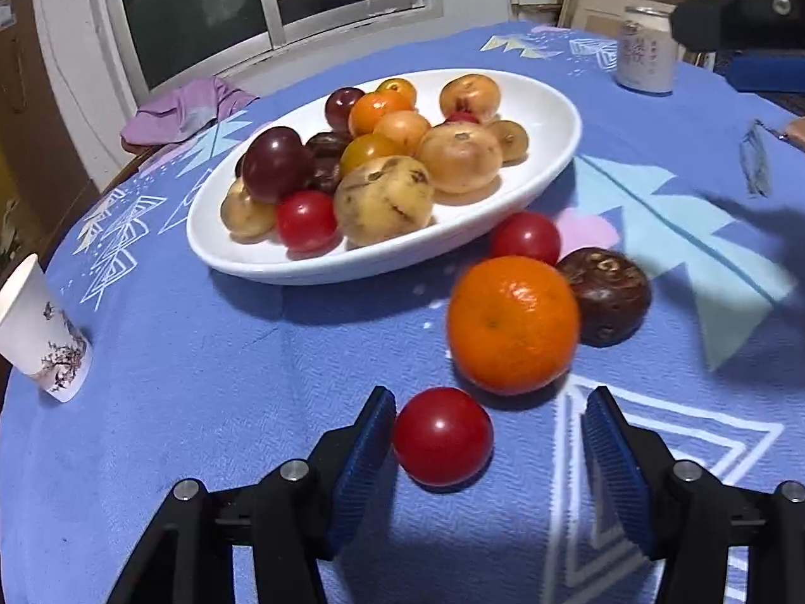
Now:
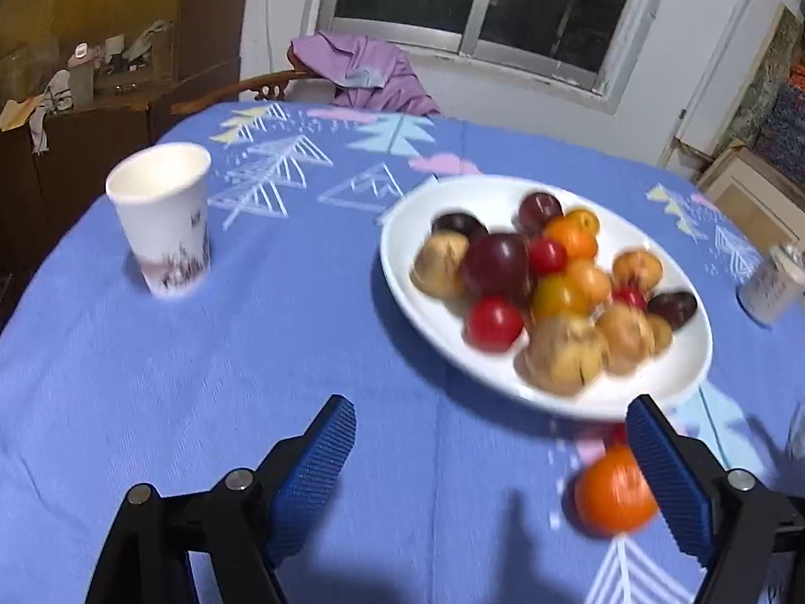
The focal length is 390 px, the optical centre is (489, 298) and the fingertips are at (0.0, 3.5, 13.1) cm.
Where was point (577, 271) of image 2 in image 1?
[382, 126]
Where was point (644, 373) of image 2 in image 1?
[509, 181]
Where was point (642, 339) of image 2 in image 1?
[473, 143]
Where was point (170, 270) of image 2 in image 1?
[56, 370]
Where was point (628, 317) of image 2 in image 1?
[447, 132]
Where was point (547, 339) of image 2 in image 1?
[344, 198]
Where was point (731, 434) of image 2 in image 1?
[670, 200]
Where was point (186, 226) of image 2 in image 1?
[44, 324]
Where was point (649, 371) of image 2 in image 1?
[514, 176]
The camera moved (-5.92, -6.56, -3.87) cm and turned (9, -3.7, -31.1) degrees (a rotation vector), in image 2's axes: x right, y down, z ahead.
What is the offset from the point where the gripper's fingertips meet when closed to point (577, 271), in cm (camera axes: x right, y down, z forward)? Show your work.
Same point in image 1: (382, 126)
Lens distortion: too large to triangulate
Depth by eye ≈ 26.8 cm
Right of the camera ≈ 6.2 cm
Down from the camera ≈ -1.9 cm
Offset = (right, down, depth) - fingertips = (6.2, -1.9, 26.8) - (0.0, 3.5, 13.1) = (6.2, -5.4, 13.7) cm
Between the fingers? no
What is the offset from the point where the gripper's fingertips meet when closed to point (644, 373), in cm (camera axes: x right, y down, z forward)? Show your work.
Same point in image 1: (509, 181)
Lens distortion: too large to triangulate
Depth by eye ≈ 25.5 cm
Right of the camera ≈ 10.9 cm
Down from the camera ≈ 5.3 cm
Offset = (right, down, depth) - fingertips = (10.9, 5.3, 25.5) - (0.0, 3.5, 13.1) = (10.9, 1.8, 12.4) cm
Between the fingers? no
